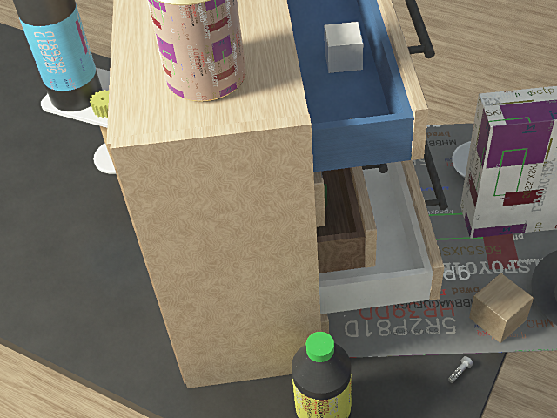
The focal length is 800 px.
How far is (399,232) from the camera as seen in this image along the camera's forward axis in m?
1.022

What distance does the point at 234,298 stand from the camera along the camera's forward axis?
34.32 inches

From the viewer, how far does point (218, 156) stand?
70.5cm

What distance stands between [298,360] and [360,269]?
0.161 meters

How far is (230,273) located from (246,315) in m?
0.084

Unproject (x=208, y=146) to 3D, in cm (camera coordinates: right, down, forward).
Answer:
(-6.1, -5.4, 69.5)

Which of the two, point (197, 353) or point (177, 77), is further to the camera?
point (197, 353)

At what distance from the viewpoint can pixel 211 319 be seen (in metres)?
0.898

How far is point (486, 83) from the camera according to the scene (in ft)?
8.773

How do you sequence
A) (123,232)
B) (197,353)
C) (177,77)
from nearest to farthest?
(177,77) < (197,353) < (123,232)

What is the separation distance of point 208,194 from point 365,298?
0.931 feet

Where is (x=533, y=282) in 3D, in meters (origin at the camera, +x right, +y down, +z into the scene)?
(0.341, 0.098, 1.055)

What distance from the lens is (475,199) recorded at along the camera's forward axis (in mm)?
1076

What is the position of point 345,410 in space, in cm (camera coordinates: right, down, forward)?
(7.8, 23.5, 92.8)

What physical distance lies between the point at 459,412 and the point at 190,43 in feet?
1.866

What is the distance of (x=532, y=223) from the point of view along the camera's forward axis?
3.661 ft

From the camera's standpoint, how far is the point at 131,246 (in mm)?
1165

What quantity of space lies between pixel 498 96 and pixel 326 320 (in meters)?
0.355

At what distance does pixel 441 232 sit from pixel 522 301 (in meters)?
0.184

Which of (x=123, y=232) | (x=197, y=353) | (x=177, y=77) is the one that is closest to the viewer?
(x=177, y=77)

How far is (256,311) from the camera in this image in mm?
895
